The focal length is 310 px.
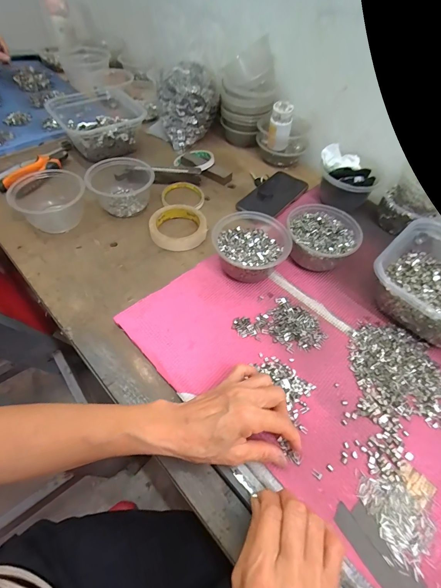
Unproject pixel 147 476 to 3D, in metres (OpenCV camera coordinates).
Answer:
(-0.221, 0.552, 0.928)

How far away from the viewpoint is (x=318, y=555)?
23.1 centimetres

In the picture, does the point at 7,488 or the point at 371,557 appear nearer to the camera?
the point at 371,557

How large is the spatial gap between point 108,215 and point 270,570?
0.536 metres

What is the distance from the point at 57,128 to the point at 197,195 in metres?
0.392

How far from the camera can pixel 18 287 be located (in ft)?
3.711

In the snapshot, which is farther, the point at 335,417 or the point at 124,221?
the point at 124,221

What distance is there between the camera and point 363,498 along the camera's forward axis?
0.315 m

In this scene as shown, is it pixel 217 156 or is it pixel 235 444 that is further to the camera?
pixel 217 156

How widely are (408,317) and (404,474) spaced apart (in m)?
0.188

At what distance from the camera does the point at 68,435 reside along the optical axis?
28.7cm

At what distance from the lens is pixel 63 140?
2.226 ft

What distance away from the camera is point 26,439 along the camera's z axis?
0.921 ft

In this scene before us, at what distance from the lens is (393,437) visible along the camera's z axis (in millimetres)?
349

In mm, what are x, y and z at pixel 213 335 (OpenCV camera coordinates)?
(-10, 56, 418)

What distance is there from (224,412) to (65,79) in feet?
3.416

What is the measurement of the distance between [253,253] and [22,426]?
35.3 centimetres

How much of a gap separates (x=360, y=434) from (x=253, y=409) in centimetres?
14.8

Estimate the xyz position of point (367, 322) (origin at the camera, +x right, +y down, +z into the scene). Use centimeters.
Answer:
(21.0, 4.1, 43.9)

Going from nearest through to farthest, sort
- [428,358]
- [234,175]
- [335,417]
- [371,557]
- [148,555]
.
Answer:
1. [371,557]
2. [335,417]
3. [428,358]
4. [148,555]
5. [234,175]

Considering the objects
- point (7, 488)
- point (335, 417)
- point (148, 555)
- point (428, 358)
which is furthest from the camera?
point (7, 488)

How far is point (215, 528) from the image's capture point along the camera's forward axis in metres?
0.302

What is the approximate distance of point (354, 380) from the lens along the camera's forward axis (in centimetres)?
38.9
